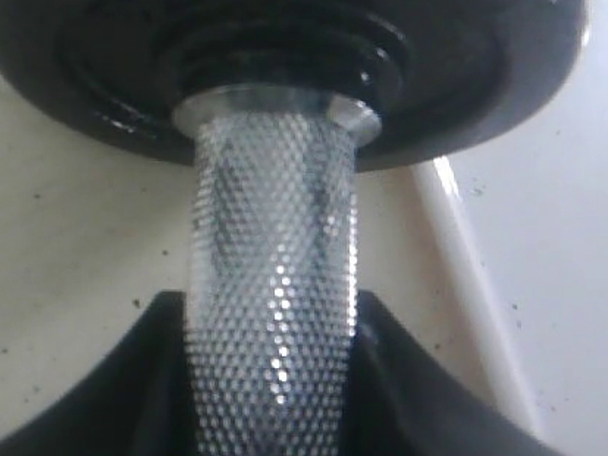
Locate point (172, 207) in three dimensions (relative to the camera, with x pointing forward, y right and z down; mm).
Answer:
(163, -30, -5)

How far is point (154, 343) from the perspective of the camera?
9.6 cm

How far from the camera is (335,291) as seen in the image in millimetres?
97

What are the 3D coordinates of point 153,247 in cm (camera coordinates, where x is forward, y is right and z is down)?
(15.9, -3.3, 0.4)

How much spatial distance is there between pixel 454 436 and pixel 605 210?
173 millimetres

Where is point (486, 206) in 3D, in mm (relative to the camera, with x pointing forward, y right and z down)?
(206, 51, -6)

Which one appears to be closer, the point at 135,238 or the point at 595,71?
the point at 135,238

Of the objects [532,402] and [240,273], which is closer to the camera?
[240,273]

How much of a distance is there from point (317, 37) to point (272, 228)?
0.083ft

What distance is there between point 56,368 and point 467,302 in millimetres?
105

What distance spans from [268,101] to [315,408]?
40 millimetres

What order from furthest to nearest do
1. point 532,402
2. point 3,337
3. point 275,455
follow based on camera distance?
point 532,402 > point 3,337 > point 275,455

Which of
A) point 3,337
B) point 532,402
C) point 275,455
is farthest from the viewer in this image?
point 532,402

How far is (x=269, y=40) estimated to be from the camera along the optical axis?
0.091 m

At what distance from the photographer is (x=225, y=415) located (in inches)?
3.61

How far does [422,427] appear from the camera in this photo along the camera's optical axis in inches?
3.09

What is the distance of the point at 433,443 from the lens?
7.5cm

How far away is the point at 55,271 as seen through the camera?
14.7 cm

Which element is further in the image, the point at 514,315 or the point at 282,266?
the point at 514,315

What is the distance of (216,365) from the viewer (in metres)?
0.093

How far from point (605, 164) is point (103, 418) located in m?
0.200

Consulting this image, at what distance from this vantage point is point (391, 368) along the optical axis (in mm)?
91
